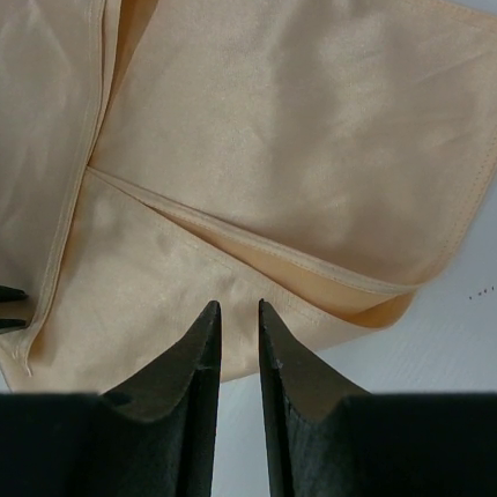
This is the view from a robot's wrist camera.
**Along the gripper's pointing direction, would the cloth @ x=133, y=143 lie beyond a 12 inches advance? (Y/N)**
N.

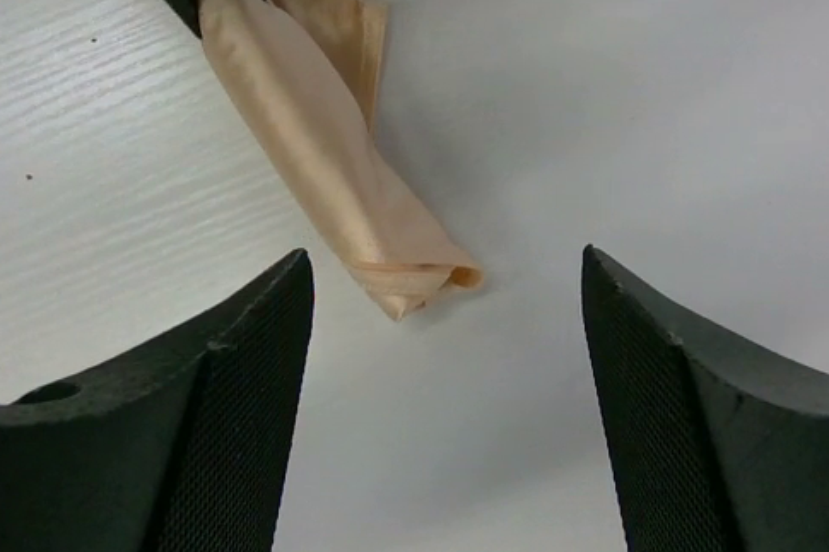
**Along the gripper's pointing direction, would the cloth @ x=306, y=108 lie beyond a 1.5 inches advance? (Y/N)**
Y.

